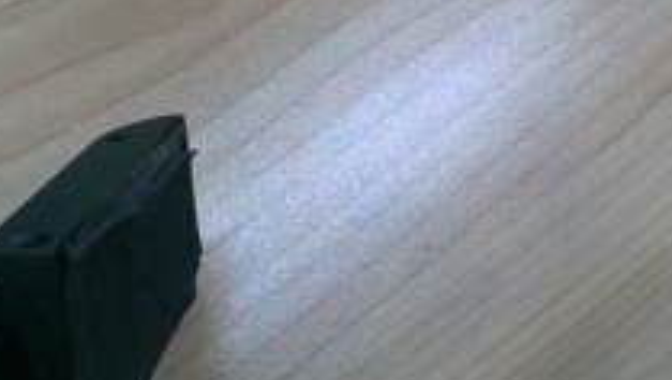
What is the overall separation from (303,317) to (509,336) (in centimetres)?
3.7

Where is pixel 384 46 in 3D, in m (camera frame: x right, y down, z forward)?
(0.010, -0.029, 0.142)

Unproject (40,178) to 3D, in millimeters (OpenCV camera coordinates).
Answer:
(-51, -2, 126)

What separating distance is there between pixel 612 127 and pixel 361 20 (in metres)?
0.057

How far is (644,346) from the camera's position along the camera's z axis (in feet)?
0.407

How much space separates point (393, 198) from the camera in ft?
0.428

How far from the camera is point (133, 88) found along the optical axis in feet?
0.438

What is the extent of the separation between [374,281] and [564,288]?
0.036 m

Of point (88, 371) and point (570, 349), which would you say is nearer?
point (88, 371)

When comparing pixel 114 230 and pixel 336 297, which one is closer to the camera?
pixel 114 230

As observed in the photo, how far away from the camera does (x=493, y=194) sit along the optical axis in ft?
0.434

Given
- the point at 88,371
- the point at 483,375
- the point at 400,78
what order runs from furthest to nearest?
the point at 400,78
the point at 483,375
the point at 88,371

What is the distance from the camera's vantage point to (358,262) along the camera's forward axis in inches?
4.93

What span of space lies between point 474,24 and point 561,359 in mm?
71

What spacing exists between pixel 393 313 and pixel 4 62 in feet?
0.277

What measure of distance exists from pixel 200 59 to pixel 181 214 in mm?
49

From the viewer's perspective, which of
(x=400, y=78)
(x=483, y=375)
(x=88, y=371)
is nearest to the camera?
(x=88, y=371)

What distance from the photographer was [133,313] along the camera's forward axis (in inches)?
3.26

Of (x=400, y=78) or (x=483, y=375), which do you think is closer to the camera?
(x=483, y=375)

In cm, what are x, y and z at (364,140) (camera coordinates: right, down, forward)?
(0.6, -1.0, 13.4)

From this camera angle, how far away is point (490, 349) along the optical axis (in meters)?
0.122

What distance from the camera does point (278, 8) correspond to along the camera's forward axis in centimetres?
14.3

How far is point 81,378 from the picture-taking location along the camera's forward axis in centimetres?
7.3
